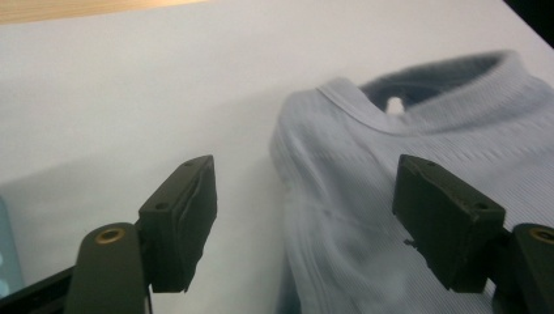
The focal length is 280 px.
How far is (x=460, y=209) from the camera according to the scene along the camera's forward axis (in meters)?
0.068

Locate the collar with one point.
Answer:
(418, 114)

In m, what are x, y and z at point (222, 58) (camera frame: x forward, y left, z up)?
(0.249, 0.048, 0.087)

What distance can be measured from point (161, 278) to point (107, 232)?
0.057 ft

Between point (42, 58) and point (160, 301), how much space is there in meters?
0.193

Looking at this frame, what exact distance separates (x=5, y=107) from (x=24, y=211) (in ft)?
0.244

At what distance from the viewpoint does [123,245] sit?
2.44 inches

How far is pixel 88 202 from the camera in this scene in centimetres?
17.3

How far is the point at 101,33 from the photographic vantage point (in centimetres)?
22.8

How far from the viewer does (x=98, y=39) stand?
0.225 m

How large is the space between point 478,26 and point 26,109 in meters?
0.507

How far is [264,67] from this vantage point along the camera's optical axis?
256mm

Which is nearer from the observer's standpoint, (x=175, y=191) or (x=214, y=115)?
(x=175, y=191)

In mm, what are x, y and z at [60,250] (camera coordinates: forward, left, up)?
(159, 123, -53)

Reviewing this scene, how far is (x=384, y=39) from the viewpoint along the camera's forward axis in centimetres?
31.9

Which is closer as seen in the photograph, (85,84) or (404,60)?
(85,84)

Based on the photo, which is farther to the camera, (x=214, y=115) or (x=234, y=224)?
(x=214, y=115)

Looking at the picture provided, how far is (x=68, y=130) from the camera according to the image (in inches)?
7.45
